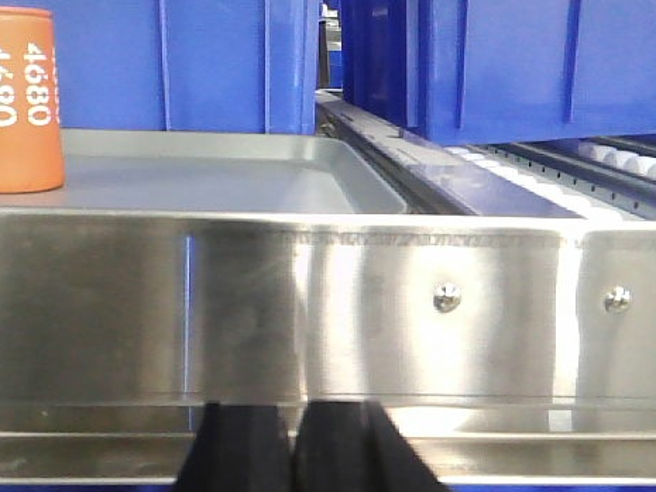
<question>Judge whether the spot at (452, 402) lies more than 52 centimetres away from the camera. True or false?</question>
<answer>False</answer>
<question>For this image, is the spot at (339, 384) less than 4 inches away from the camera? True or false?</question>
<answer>False</answer>
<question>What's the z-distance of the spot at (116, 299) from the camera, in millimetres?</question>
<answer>222 millimetres</answer>
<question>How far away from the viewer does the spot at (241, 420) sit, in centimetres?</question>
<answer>11.0 centimetres</answer>
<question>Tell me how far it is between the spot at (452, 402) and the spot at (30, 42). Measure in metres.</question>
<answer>0.234 metres</answer>
